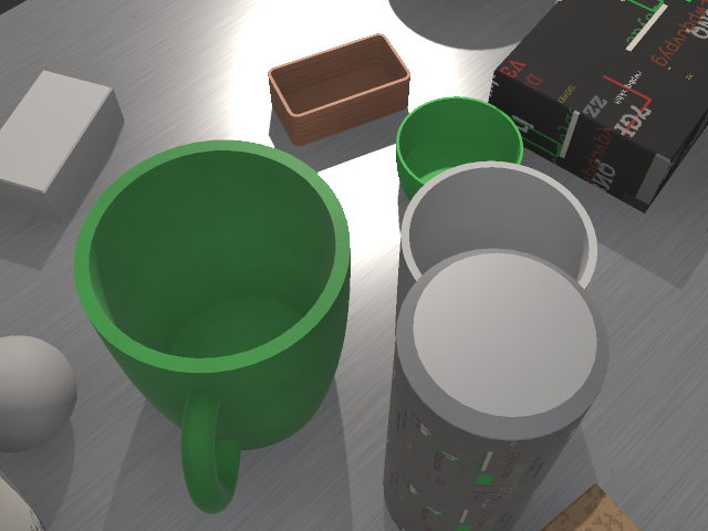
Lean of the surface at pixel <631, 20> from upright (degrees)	90
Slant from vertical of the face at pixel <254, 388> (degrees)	1
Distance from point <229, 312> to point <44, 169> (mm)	106
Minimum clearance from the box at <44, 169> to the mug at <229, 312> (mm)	76
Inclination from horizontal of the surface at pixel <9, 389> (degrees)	24
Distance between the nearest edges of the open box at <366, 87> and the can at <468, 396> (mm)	154
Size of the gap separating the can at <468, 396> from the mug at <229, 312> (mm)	26
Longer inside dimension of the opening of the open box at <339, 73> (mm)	61
